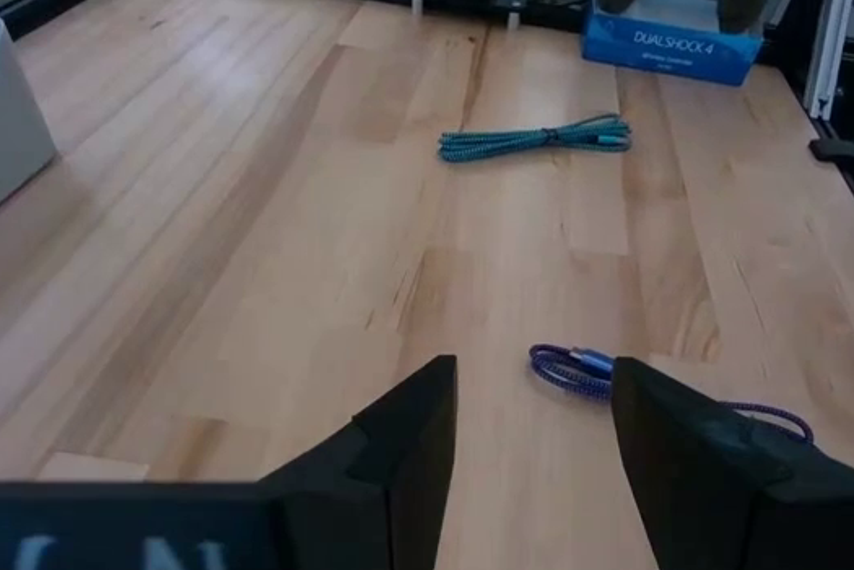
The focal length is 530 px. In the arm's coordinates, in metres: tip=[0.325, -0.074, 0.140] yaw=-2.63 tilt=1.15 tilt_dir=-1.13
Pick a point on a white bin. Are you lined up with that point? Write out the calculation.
White bin: at (10, 140)
Where the gripper would land if lowered vertically: below the picture
Offset right in the picture ≈ -0.295 m
Offset up in the picture ≈ 0.231 m
Picture right, in the arm's axes = (cos(yaw), sin(yaw)) = (cos(-2.63), sin(-2.63)) = (-0.872, -0.490)
Picture up, in the arm's axes = (-sin(yaw), cos(yaw)) = (0.490, -0.872)
Move = offset right × picture right + offset up × picture up = -0.295 × (-0.872, -0.490) + 0.231 × (0.490, -0.872) = (0.370, -0.057) m
Goal = tip + move = (0.325, -0.074) + (0.370, -0.057) = (0.695, -0.131) m
Distance to move = √(0.370² + (-0.057)²) = 0.374 m
Lined up (within 0.02 m)? 0.374 ≥ 0.02, so no
